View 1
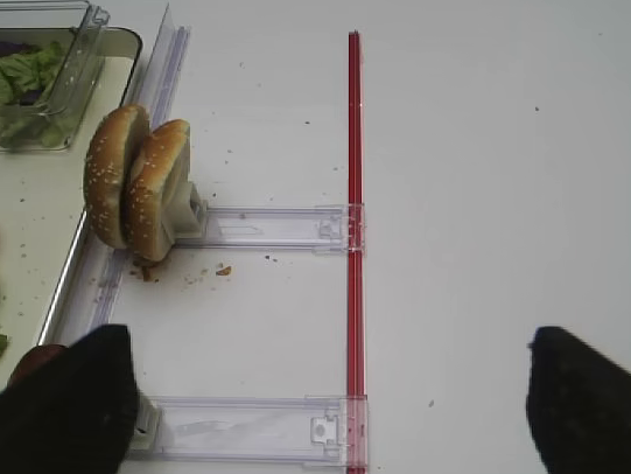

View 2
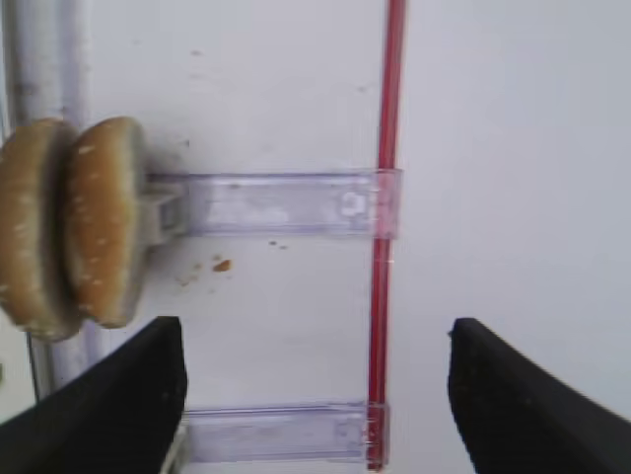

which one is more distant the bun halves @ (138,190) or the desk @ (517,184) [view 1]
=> desk
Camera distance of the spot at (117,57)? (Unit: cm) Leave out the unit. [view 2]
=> 24.3
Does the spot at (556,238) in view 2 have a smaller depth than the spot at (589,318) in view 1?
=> Yes.
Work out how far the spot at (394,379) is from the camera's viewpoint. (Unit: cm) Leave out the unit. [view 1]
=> 34.5
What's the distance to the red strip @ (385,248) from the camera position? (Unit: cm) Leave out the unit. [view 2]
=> 26.8
